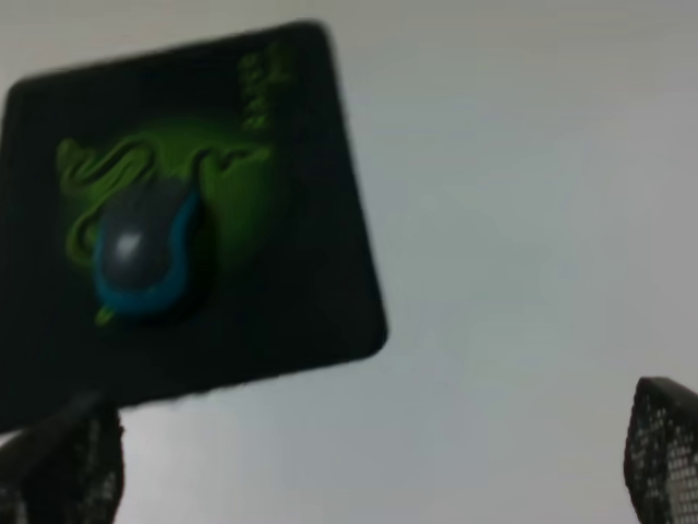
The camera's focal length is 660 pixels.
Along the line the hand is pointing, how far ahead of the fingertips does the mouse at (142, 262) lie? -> 24.7 cm.
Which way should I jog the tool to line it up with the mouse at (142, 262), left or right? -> Left.
